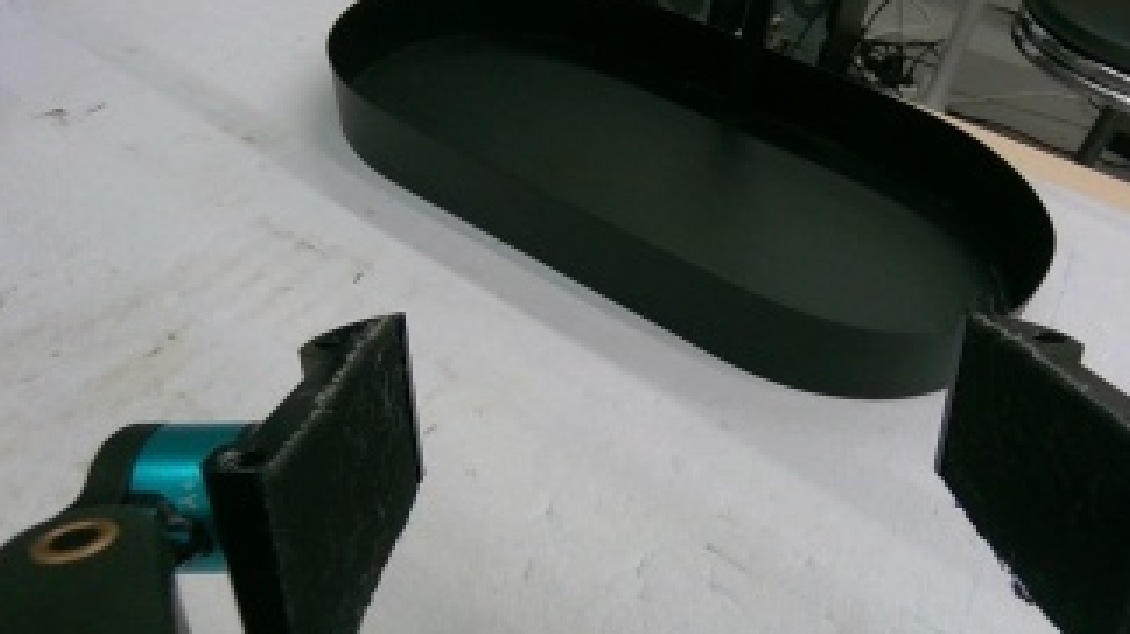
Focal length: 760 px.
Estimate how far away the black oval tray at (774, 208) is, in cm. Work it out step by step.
Physical size ≈ 28.8 cm
Opposite edges: (330, 38), (1012, 311)
Size in the image = sqrt((1012 - 330)^2 + (311 - 38)^2) = 735 px
Distance from the camera = focal length * physical size / size in the image = 760 * 28.8 / 735 = 29.8 cm
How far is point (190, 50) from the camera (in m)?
0.34
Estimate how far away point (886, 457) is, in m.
0.23
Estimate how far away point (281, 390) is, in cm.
21.9
